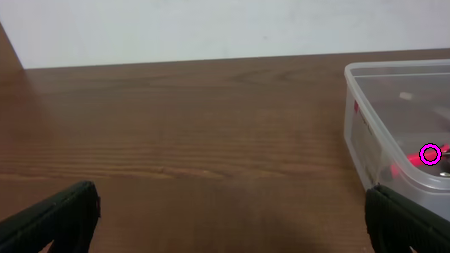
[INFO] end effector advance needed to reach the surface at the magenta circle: 17.4 centimeters.
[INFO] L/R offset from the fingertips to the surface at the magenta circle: Right 21.8 centimeters.
